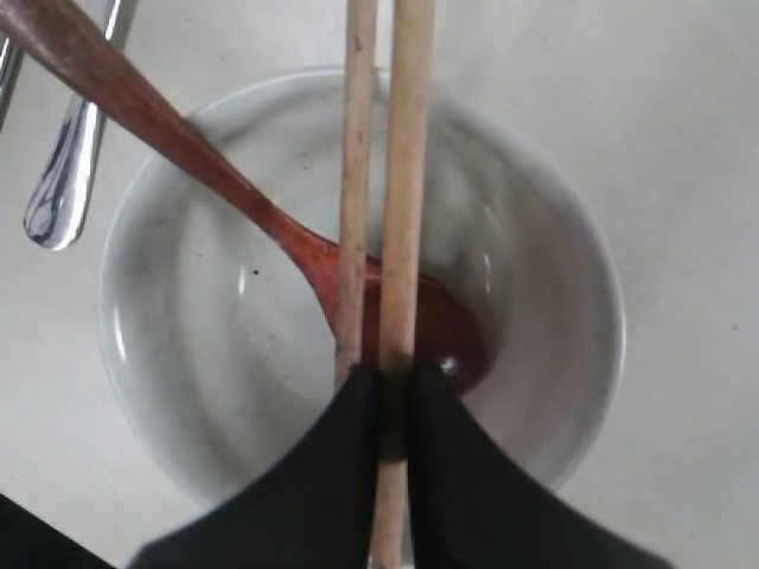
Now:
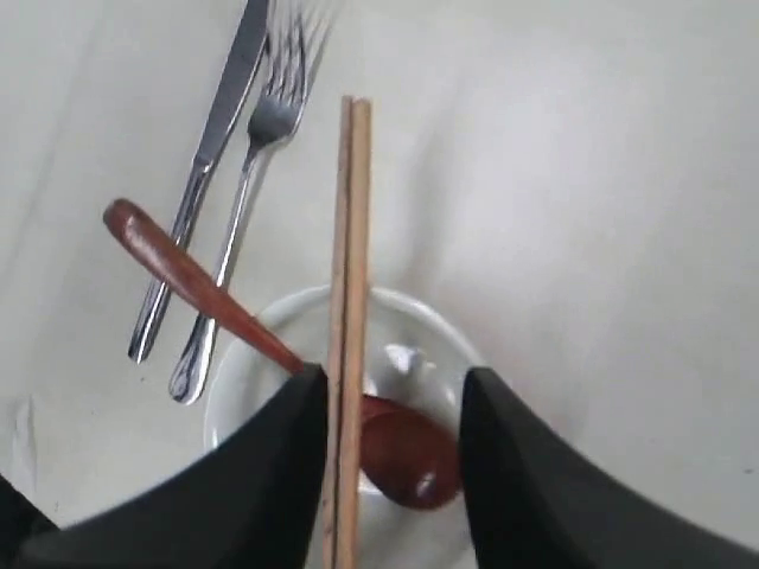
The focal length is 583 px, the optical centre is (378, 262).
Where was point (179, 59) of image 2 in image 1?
out of view
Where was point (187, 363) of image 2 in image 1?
[52, 188]
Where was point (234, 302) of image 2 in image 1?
[146, 86]
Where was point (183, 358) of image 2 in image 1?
[44, 181]
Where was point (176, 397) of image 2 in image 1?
[36, 238]
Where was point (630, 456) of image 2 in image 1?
[693, 348]
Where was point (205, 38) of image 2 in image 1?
out of view
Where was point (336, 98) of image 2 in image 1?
out of view
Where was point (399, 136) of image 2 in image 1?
out of view
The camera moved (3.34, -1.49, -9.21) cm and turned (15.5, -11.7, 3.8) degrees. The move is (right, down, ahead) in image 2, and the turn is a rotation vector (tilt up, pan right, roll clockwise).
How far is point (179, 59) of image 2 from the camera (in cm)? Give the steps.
Same point in image 1: out of view, so can't triangulate
Depth by eye ≈ 30.6 cm
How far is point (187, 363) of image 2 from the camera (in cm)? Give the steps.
Same point in image 1: (52, 188)
Lens distortion: small
Corrected for the turn = (52, 188) rotated by (-15.5, 11.7, -3.8) degrees = (194, 363)
Disparity in x = 194 - 187 = 7 px, too small to triangulate
Depth by eye ≈ 31.3 cm
